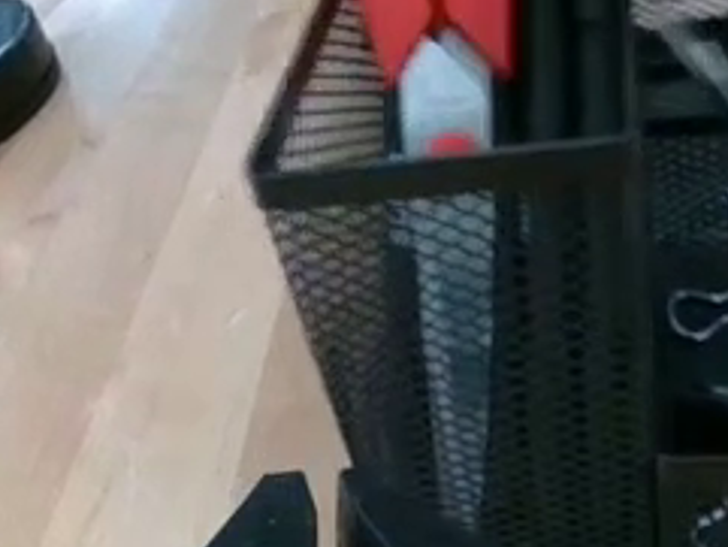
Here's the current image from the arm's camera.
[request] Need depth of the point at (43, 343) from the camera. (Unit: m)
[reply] 0.288 m
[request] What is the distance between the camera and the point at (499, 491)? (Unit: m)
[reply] 0.180 m
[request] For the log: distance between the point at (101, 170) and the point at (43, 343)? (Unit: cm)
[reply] 9.6 cm
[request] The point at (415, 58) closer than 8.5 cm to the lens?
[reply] no
